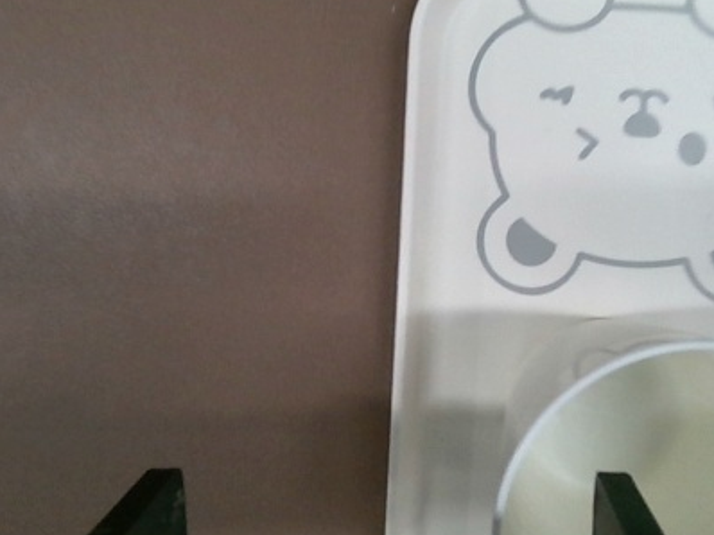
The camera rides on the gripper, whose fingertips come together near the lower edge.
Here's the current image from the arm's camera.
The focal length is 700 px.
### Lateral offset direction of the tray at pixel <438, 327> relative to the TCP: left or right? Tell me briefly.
Right, judging by the image.

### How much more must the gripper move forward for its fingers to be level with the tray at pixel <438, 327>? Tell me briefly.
5.1 centimetres more.

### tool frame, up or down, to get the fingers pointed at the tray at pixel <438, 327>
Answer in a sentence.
It's up in the gripper's frame.

